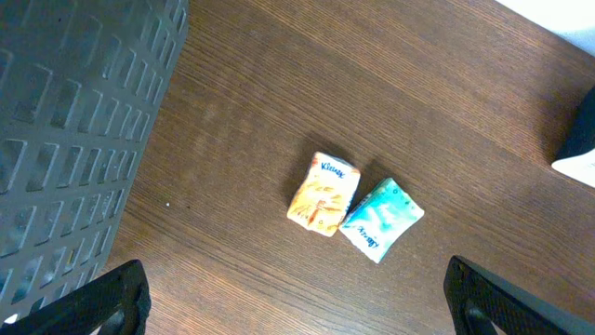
Prompt: A puck slides from the basket at x=75, y=140 horizontally toward the left border of the image. Will it go over the image's central vertical line? Return JSON.
Response: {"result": "no"}

Prompt: Suppose the photo fades out column by column, beginning on the right. Is the basket at x=75, y=140 gone before the middle of the picture? Return JSON.
Response: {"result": "no"}

